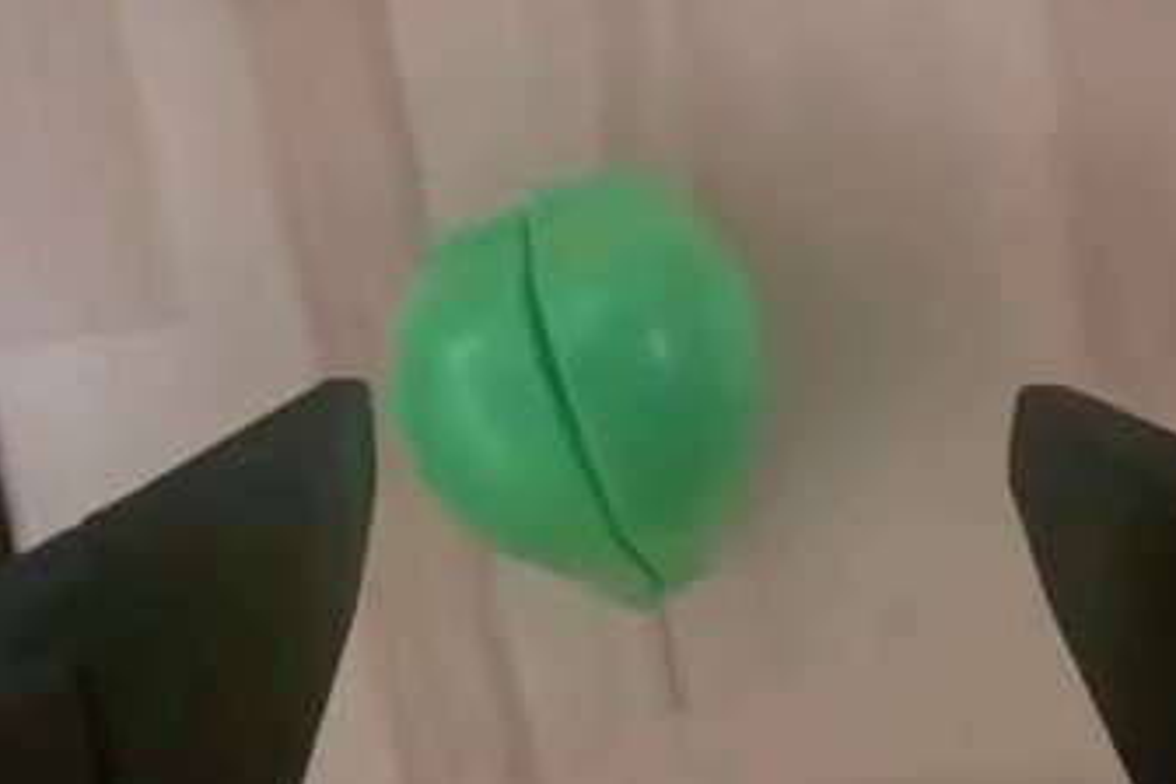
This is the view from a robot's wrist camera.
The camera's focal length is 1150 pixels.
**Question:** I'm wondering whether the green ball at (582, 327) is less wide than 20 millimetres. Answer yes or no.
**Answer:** No

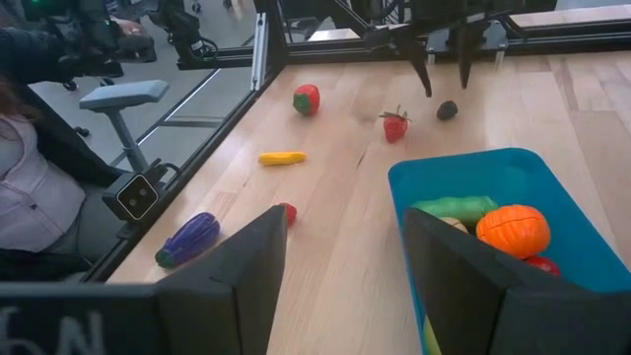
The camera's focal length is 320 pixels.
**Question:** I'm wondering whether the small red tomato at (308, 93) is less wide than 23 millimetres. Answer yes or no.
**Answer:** No

